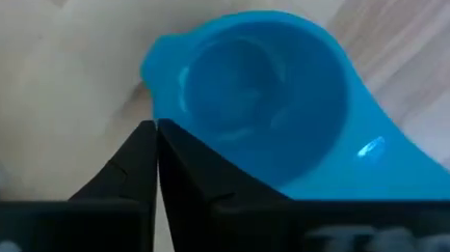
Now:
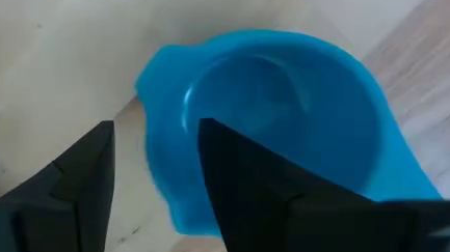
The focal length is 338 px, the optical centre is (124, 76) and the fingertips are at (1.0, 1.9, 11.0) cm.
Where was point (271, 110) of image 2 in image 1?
[253, 86]
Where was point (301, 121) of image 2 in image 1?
[280, 92]
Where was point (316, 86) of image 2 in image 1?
[291, 56]
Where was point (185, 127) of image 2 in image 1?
[184, 109]
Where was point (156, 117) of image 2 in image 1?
[161, 101]
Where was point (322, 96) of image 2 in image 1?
[297, 64]
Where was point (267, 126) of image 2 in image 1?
[251, 101]
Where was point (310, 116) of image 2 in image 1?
[286, 87]
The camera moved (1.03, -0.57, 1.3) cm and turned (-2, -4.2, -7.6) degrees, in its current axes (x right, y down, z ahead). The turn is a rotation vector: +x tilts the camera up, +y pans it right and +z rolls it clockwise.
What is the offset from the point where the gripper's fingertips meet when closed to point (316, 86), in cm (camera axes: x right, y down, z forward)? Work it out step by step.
In image 1: (291, 56)
Lens distortion: small
With the camera's turn undone = (291, 56) rotated by (2, 4.2, 7.6) degrees = (325, 68)
Disparity in y = 68 − 86 = -18 px
Pixels from centre = 68 − 76 = -8 px
Depth = (focal length × move down − pixels from centre × move ahead) ÷ disparity = (338 × (-0.57) − (-8) × 1.3) ÷ (-18) = (-192.66 − (-10.4)) ÷ (-18) = -182.26 ÷ (-18) = 10.1 cm
Right of the camera = (x − centre x) × depth ÷ focal length = (316 − 124) × 10.1 ÷ 338 = 5.7 cm
Down from the camera = (y − centre y) × depth ÷ focal length = (86 − 76) × 10.1 ÷ 338 = 0.3 cm
From the fingertips = (right, down, depth) − fingertips = (5.7, 0.3, 10.1) − (1.0, 1.9, 11.0) = (4.7, -1.6, -0.9) cm
Between the fingers? maybe
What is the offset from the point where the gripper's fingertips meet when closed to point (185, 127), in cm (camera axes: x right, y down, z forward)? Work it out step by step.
In image 1: (184, 109)
Lens distortion: small
With the camera's turn undone = (184, 109) rotated by (2, 4.2, 7.6) degrees = (205, 107)
Disparity in x = 205 − 185 = 20 px
Pixels from centre = 205 − 124 = 81 px
Depth = (focal length × move right − pixels from centre × move ahead) ÷ disparity = (338 × 1.03 − 81 × 1.3) ÷ 20 = (348.14 − 105.3) ÷ 20 = 242.84 ÷ 20 = 12.1 cm
Right of the camera = (x − centre x) × depth ÷ focal length = (185 − 124) × 12.1 ÷ 338 = 2.2 cm
Down from the camera = (y − centre y) × depth ÷ focal length = (127 − 76) × 12.1 ÷ 338 = 1.8 cm
From the fingertips = (right, down, depth) − fingertips = (2.2, 1.8, 12.1) − (1.0, 1.9, 11.0) = (1.2, -0.1, 1.1) cm
Between the fingers? maybe
